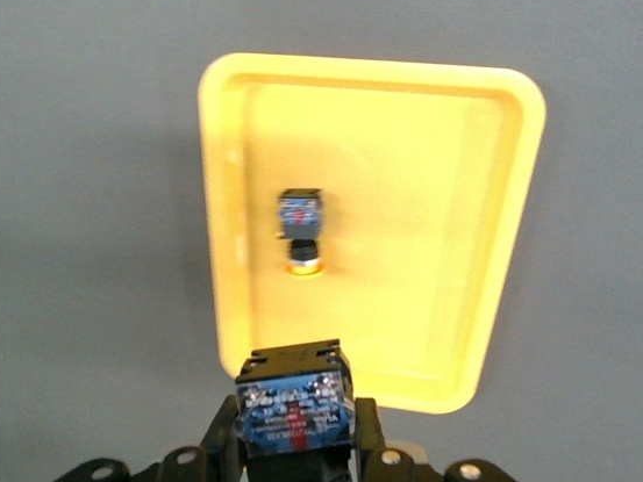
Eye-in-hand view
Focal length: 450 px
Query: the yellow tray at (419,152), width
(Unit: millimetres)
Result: Around 269 millimetres across.
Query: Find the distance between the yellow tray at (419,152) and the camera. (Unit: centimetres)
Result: About 38.4 centimetres.
